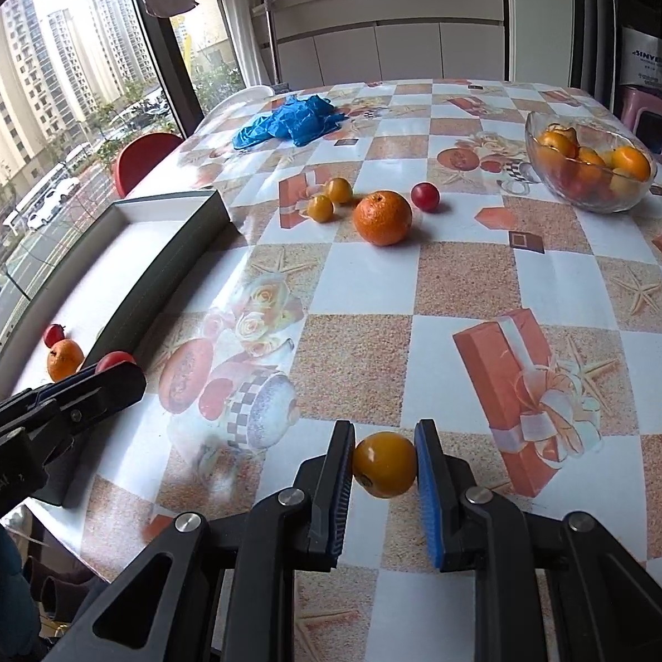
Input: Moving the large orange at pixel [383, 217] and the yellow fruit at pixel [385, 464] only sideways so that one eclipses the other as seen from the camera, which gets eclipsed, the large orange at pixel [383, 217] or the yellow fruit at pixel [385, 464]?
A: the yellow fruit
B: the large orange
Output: B
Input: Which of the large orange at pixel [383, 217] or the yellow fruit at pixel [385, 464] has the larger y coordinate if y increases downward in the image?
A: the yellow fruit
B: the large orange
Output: A
